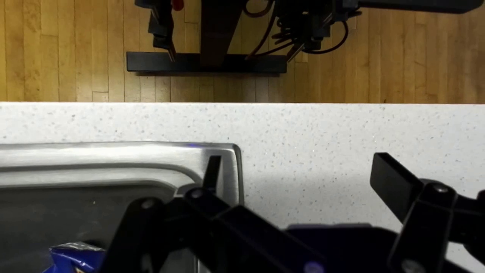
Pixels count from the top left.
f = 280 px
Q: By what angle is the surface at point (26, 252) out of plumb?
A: ~72 degrees
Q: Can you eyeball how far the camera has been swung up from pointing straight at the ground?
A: ~9 degrees
